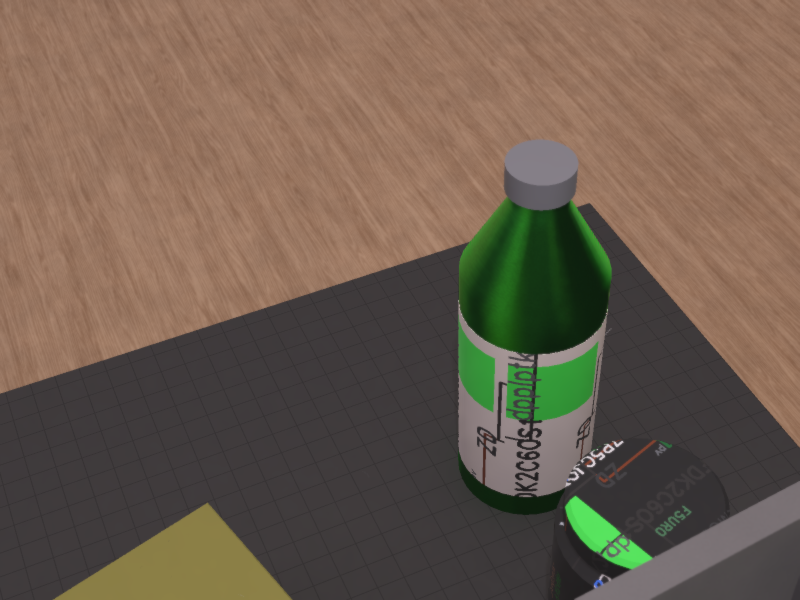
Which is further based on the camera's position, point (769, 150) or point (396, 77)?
point (396, 77)

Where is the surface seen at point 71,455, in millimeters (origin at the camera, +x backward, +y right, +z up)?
(-669, -173, -82)

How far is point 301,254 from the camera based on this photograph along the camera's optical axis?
2.13 metres

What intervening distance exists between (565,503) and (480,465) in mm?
115

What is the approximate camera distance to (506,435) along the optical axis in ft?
1.95

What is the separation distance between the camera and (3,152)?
2.35 m

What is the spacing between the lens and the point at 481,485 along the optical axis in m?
0.63

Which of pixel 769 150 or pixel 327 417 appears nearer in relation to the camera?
pixel 327 417

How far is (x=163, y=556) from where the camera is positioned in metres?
0.55

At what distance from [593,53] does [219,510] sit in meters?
2.03

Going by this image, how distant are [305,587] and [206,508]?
74mm

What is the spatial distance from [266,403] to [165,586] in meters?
0.17

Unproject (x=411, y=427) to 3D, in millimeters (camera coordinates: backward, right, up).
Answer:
(-676, 6, -68)

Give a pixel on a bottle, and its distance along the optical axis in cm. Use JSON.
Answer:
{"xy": [530, 336], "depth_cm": 54.4}

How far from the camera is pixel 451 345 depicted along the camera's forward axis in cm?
71.7

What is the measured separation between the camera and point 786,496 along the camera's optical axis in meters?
0.37

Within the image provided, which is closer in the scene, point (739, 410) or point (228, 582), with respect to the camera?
point (228, 582)

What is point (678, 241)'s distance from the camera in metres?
2.12
